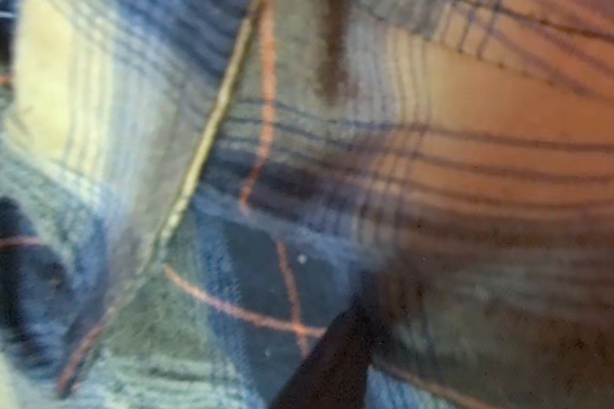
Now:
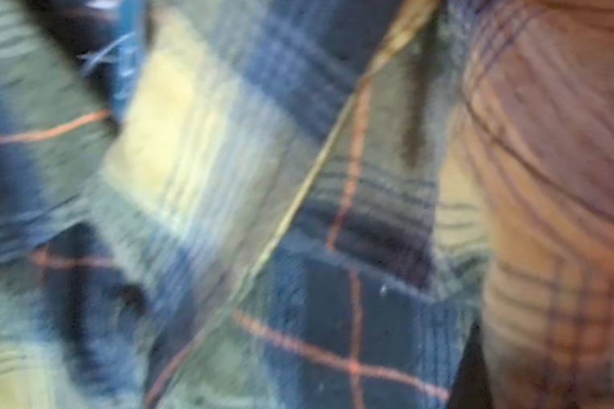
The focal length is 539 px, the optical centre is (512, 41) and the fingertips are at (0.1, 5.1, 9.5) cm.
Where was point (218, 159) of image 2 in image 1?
[113, 112]
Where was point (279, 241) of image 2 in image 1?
[190, 201]
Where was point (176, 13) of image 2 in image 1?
out of view
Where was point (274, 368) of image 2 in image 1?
[219, 336]
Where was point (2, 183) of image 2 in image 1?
out of view
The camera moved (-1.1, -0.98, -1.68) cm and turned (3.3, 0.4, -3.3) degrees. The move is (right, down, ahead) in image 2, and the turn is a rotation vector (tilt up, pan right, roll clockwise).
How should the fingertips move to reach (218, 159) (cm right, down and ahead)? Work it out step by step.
Same point in image 1: (113, 112)
Lens distortion: small
With the camera's turn undone = (113, 112) rotated by (-3.3, -0.4, 3.3) degrees = (99, 121)
Shift in x = 99 − 218 = -119 px
Pixels from centre = 99 − 512 = -413 px
Depth = (focal length × move right − pixels from centre × move ahead) ÷ shift = (539 × (-1.1) − (-413) × (-1.68)) ÷ (-119) = (-592.9 − 693.84) ÷ (-119) = -1286.74 ÷ (-119) = 10.8 cm
Right of the camera ≈ -5.9 cm
Down from the camera ≈ 2.2 cm
Offset = (right, down, depth) − fingertips = (-5.9, 2.2, 10.8) − (0.1, 5.1, 9.5) = (-6.0, -2.9, 1.3) cm
Is that point where the fingertips would close? no
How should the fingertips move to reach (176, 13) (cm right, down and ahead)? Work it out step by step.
Same point in image 1: out of view, so can't triangulate
Depth ≈ 10.2 cm
Right of the camera = (x − centre x) × depth ÷ focal length = (176 − 512) × 10.2 ÷ 539 = -6.4 cm
Down from the camera = (y − centre y) × depth ÷ focal length = (13 − 41) × 10.2 ÷ 539 = -0.5 cm
Offset = (right, down, depth) − fingertips = (-6.4, -0.5, 10.2) − (0.1, 5.1, 9.5) = (-6.5, -5.6, 0.7) cm
Is that point where the fingertips would close? no
